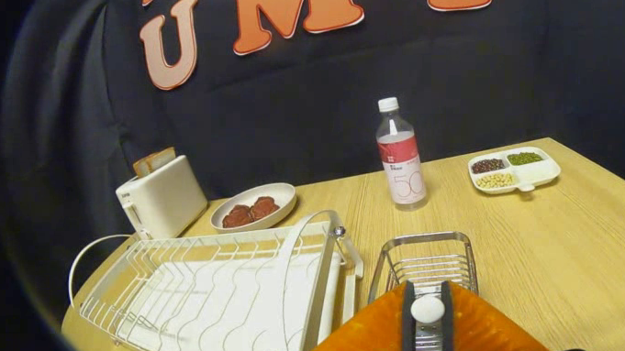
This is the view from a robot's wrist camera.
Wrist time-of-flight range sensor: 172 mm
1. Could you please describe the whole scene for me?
A light wooden table stands in front of a dark cloth backdrop with large orange letters on it. On the table are a white toaster with bread, a bowl of reddish-brown food, a clear bottle, a white divided tray of small foods, a white wire rack and a metal wire basket. Orange gripper fingers are visible at the bottom edge.
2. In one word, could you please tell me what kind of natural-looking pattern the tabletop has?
Woodgrain
3. Using depth, how far is the point at (427, 309) from the point at (371, 338)?
29 millimetres
4. Which is at a greater distance from the camera, the point at (371, 338) or point (408, 118)?
Point (408, 118)
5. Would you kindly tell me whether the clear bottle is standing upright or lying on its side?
The clear bottle is standing upright.
6. In this picture, how far from the camera is the point at (427, 309)?
105 millimetres
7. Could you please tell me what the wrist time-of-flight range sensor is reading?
The wrist time-of-flight range sensor is reading 172 mm.
